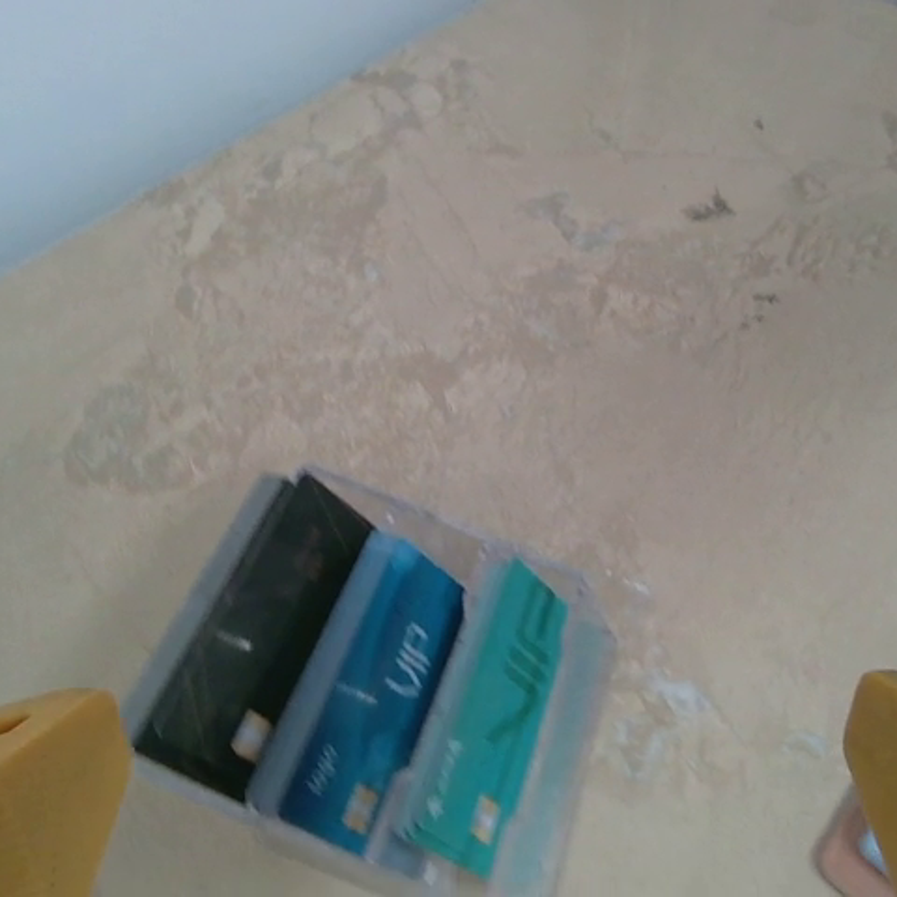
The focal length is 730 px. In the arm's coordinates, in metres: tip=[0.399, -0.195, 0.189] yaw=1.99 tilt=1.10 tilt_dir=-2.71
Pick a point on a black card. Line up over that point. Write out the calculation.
Black card: at (255, 626)
Spot straight below the gripper: (487, 861)
Error right in the picture ~ -0.066 m
Error up in the picture ~ 0.055 m
Picture right, in the arm's axes = (cos(yaw), sin(yaw)) = (cos(1.99), sin(1.99)) = (-0.407, 0.913)
Picture up, in the arm's axes = (-sin(yaw), cos(yaw)) = (-0.913, -0.407)
Move = error right * picture right + error up * picture up = -0.066 * (-0.407, 0.913) + 0.055 * (-0.913, -0.407) = (-0.023, -0.083) m
Goal = tip + move = (0.399, -0.195) + (-0.023, -0.083) = (0.376, -0.278) m
Length of the move = sqrt((-0.023)**2 + (-0.083)**2) = 0.086 m
Lined up before moving (within 0.02 m)? 0.086 >= 0.02, so no
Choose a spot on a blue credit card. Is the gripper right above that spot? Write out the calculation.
Blue credit card: at (370, 701)
Spot straight below the gripper: (487, 861)
Error right in the picture ~ -0.034 m
Error up in the picture ~ 0.038 m
Picture right, in the arm's axes = (cos(yaw), sin(yaw)) = (cos(1.99), sin(1.99)) = (-0.407, 0.913)
Picture up, in the arm's axes = (-sin(yaw), cos(yaw)) = (-0.913, -0.407)
Move = error right * picture right + error up * picture up = -0.034 * (-0.407, 0.913) + 0.038 * (-0.913, -0.407) = (-0.021, -0.047) m
Goal = tip + move = (0.399, -0.195) + (-0.021, -0.047) = (0.378, -0.242) m
Length of the move = sqrt((-0.021)**2 + (-0.047)**2) = 0.051 m
Lined up (within 0.02 m)? 0.051 >= 0.02, so no
